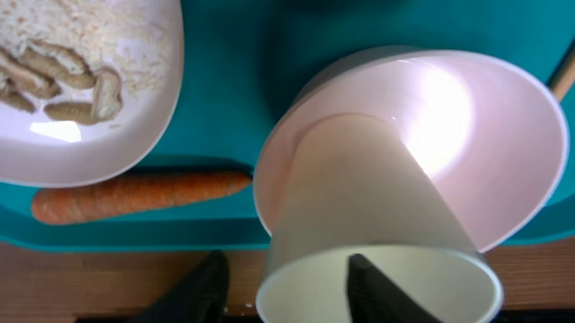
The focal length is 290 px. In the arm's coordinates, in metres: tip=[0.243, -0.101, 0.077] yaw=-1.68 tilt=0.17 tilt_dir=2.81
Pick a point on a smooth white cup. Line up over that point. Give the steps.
Smooth white cup: at (359, 206)
Where the gripper would land: (289, 191)
Gap right in the picture: about 0.021 m
Gap up in the picture: about 0.023 m, ignoring height (the point only appears below the landing spot because of the viewpoint)
Picture right, in the arm's axes = (cos(yaw), sin(yaw)) = (cos(-1.68), sin(-1.68)) = (-0.109, -0.994)
Picture up, in the arm's axes = (-sin(yaw), cos(yaw)) = (0.994, -0.109)
Move = gap right * picture right + gap up * picture up = 0.021 * (-0.109, -0.994) + 0.023 * (0.994, -0.109) = (0.021, -0.023) m
New position = tip + move = (0.243, -0.101) + (0.021, -0.023) = (0.264, -0.124) m
Length of the move = sqrt(0.021^2 + (-0.023)^2) = 0.031 m
Lined up before the move (within 0.02 m)? 0.031 >= 0.02, so no
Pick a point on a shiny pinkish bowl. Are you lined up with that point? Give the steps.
Shiny pinkish bowl: at (485, 135)
Where the gripper would land: (289, 191)
Gap right in the picture: about 0.089 m
Gap up in the picture: about 0.017 m
Picture right, in the arm's axes = (cos(yaw), sin(yaw)) = (cos(-1.68), sin(-1.68)) = (-0.109, -0.994)
Picture up, in the arm's axes = (-sin(yaw), cos(yaw)) = (0.994, -0.109)
Move = gap right * picture right + gap up * picture up = 0.089 * (-0.109, -0.994) + 0.017 * (0.994, -0.109) = (0.007, -0.090) m
New position = tip + move = (0.243, -0.101) + (0.007, -0.090) = (0.250, -0.191) m
Length of the move = sqrt(0.007^2 + (-0.090)^2) = 0.090 m
Lined up (within 0.02 m)? 0.090 >= 0.02, so no
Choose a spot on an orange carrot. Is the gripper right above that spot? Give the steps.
Orange carrot: at (136, 196)
Where the gripper would land: (289, 191)
Gap right in the picture: about -0.087 m
Gap up in the picture: about -0.031 m
Picture right, in the arm's axes = (cos(yaw), sin(yaw)) = (cos(-1.68), sin(-1.68)) = (-0.109, -0.994)
Picture up, in the arm's axes = (-sin(yaw), cos(yaw)) = (0.994, -0.109)
Move = gap right * picture right + gap up * picture up = -0.087 * (-0.109, -0.994) + (-0.031) * (0.994, -0.109) = (-0.021, 0.090) m
New position = tip + move = (0.243, -0.101) + (-0.021, 0.090) = (0.222, -0.011) m
Length of the move = sqrt((-0.021)^2 + 0.090^2) = 0.092 m
Lined up (within 0.02 m)? 0.092 >= 0.02, so no
